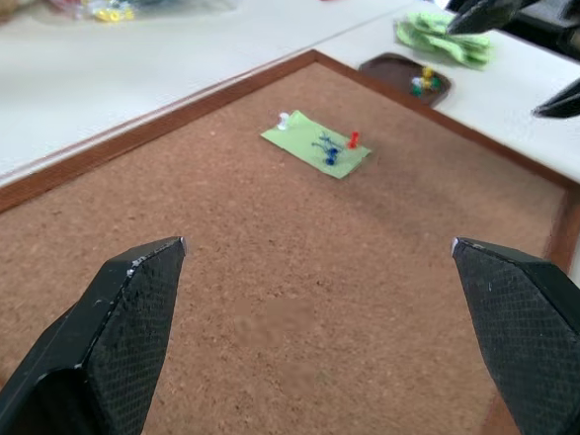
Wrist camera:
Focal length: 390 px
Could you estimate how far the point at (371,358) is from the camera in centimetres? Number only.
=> 19.6
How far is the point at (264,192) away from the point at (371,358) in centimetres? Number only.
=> 12.6
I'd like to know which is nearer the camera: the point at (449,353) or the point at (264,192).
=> point at (449,353)
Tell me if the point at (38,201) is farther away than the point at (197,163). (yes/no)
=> No.
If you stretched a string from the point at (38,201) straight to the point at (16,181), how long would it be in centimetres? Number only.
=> 1.8
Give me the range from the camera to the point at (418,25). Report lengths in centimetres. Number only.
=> 56.1
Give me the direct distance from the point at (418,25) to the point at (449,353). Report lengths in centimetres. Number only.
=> 50.8
